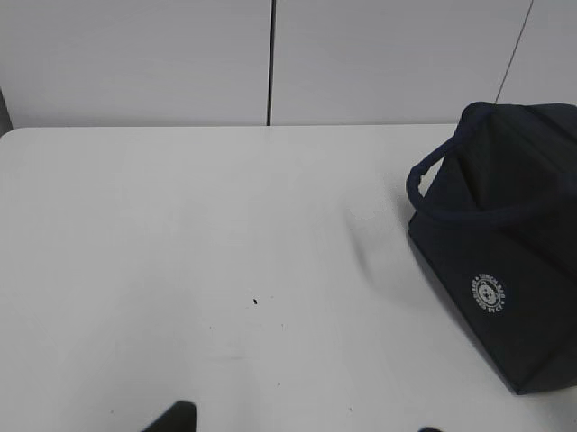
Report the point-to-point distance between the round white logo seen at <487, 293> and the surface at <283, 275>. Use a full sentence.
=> Measured point to point, the round white logo seen at <487, 293> and the surface at <283, 275> are 0.185 m apart.
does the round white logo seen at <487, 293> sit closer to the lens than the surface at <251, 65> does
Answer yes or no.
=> Yes.
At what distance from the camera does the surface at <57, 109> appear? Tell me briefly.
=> The scene depth at the surface at <57, 109> is 0.645 m.
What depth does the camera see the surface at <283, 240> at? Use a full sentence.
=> In this image, the depth of the surface at <283, 240> is roughly 0.480 m.
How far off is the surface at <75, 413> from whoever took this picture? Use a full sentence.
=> The camera's distance to the surface at <75, 413> comes out to 0.337 m.
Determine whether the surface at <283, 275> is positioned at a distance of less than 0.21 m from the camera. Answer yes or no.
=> No.
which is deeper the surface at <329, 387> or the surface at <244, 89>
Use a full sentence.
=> For the surface at <329, 387> versus the surface at <244, 89>, the deeper object is the surface at <244, 89>.
